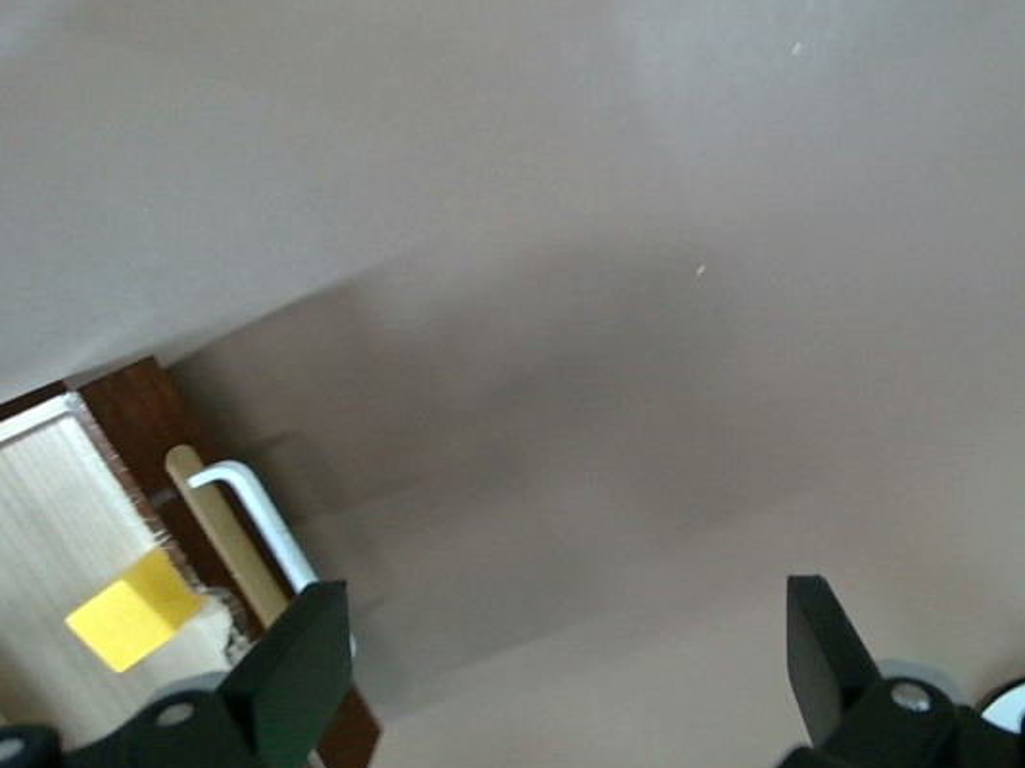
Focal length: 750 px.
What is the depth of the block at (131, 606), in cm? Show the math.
True span ≈ 5.0 cm
Edges: (113, 582), (162, 645)
Span in pixels = √((162 - 113)² + (645 - 582)²) = 80 px
Depth = focal length × true span / span in pixels = 750 × 5.0 / 80 = 46.9 cm
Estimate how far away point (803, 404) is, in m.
0.59
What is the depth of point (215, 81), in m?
0.54
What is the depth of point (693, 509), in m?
0.61
